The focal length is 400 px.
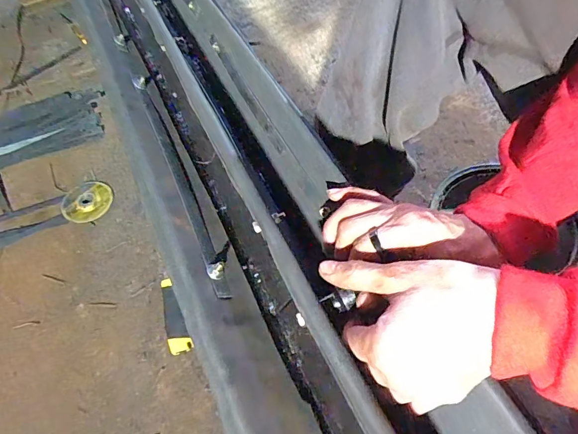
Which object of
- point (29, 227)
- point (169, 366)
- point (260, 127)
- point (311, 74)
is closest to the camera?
point (260, 127)

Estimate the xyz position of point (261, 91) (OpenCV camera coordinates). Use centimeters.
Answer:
(-3.0, -13.9, 43.9)

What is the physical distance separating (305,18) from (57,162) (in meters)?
0.70

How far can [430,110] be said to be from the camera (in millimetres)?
459

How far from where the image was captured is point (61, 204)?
75.4 cm

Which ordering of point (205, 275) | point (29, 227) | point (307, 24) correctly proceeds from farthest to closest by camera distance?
point (307, 24)
point (29, 227)
point (205, 275)

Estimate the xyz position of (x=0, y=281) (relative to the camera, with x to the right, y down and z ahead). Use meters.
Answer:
(-0.506, 0.114, 0.694)

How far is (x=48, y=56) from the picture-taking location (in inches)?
41.23

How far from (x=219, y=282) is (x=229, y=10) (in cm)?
97.8

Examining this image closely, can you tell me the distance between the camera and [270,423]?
27.7 centimetres

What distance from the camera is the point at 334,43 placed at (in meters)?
0.96

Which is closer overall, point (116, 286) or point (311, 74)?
point (116, 286)

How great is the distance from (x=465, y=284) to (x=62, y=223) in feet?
2.38

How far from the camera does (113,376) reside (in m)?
0.59

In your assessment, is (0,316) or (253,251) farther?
(0,316)

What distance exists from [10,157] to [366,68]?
0.78m

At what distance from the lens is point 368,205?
31.1cm

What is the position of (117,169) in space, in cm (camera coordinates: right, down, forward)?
(-34.8, -9.5, 80.4)

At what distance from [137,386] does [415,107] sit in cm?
53.9

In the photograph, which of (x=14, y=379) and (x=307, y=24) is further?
(x=307, y=24)

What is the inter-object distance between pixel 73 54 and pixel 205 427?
0.98m

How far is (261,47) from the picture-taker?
973 mm

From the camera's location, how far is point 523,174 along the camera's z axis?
290 millimetres
